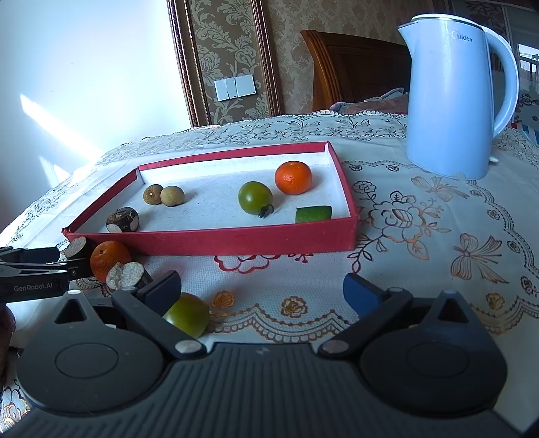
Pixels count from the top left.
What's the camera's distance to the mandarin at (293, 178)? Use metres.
Approximately 0.270 m.

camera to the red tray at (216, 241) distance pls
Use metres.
It's 0.205 m away.

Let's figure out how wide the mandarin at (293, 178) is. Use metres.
It measures about 0.042 m.

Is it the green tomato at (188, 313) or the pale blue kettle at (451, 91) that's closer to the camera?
The green tomato is nearer the lens.

